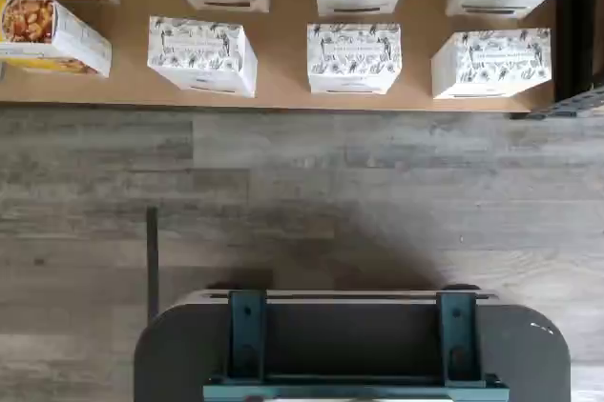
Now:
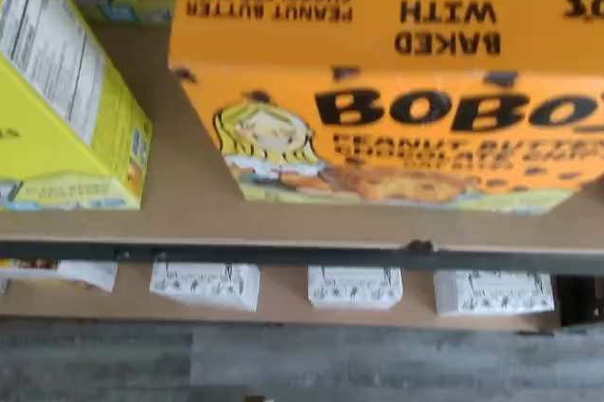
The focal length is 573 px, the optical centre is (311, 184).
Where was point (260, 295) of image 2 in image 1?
[258, 81]
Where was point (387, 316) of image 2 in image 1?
[383, 101]
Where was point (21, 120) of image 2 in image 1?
out of view
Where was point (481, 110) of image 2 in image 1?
out of view
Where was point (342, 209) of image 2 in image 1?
out of view
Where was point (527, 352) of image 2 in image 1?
[516, 135]
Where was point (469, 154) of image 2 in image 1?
out of view
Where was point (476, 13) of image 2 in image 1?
out of view
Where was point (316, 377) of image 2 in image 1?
[313, 160]
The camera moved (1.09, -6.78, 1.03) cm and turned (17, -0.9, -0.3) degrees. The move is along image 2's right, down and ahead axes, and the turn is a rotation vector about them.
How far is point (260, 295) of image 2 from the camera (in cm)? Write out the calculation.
Match in image 1: (258, 81)
Lens distortion: small
With the camera's turn undone = (258, 81) rotated by (-17, 0.9, 0.3) degrees = (268, 252)
Disparity in y = 252 − 295 = -43 px
Pixels from centre = 252 − 184 = 68 px
Depth = (focal length × move down − pixels from centre × move ahead) / disparity = (573 × (-6.78) − 68 × 1.03) / (-43) = (-3884.94 − 70.04) / (-43) = -3954.98 / (-43) = 92.0 cm
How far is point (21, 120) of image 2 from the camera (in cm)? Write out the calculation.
Match in image 1: out of view, so can't triangulate
Depth ≈ 20.9 cm
